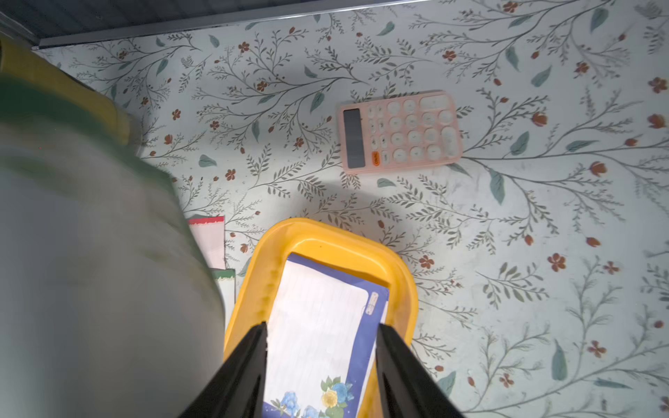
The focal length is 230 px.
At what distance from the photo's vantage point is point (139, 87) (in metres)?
0.39

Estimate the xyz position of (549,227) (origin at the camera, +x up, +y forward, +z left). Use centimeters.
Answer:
(-2.3, 25.3, -24.2)

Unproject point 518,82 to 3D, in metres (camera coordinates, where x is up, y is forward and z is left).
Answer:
(0.138, 0.283, -0.235)

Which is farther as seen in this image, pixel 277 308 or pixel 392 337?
pixel 277 308

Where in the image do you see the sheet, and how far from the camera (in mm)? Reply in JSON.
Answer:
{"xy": [317, 320], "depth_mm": 268}

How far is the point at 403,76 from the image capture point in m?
0.31

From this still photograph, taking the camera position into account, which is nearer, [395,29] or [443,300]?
[443,300]

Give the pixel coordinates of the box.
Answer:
[326, 235]

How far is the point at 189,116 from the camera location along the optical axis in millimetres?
364

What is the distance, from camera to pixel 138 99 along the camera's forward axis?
388 mm

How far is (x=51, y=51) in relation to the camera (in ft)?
1.47

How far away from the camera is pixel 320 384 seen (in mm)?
258

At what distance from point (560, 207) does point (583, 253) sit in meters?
0.05

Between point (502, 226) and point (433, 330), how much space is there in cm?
13.2

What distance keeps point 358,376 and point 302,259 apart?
13.3 cm

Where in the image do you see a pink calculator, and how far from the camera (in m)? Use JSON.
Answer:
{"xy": [400, 132], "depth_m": 0.286}

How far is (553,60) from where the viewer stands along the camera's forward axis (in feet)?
0.92

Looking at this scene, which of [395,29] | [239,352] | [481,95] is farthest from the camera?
[395,29]

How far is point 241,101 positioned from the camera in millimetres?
351

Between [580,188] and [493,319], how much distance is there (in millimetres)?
163
